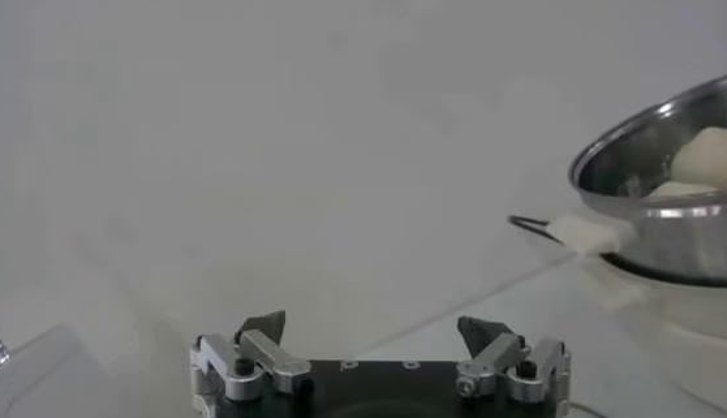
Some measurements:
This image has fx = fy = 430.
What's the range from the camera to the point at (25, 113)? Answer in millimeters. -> around 640 millimeters
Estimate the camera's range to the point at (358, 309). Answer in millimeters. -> around 736 millimeters
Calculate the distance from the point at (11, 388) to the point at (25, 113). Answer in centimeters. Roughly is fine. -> around 40 centimeters
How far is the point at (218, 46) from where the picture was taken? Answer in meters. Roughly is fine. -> around 0.62 meters
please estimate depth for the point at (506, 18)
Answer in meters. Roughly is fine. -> around 0.63 meters
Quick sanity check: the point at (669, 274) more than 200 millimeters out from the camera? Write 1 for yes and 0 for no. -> 1
